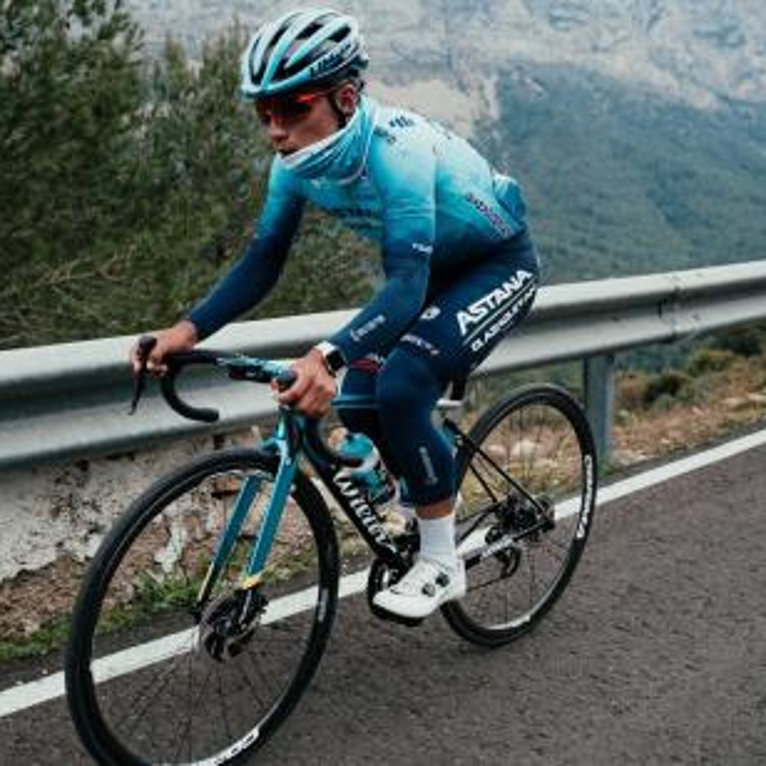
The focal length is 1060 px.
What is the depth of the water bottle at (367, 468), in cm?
333.6
